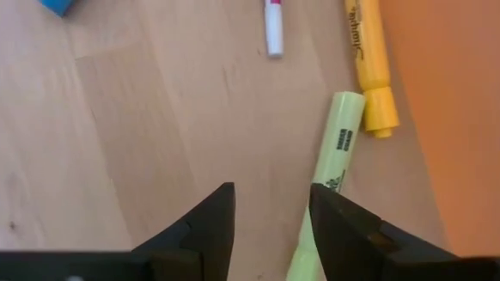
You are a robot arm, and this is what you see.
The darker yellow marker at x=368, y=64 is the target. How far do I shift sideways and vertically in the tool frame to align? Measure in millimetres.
Go 57 millimetres right and 48 millimetres up.
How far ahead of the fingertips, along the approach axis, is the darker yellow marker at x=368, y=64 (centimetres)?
Estimated 7 centimetres.
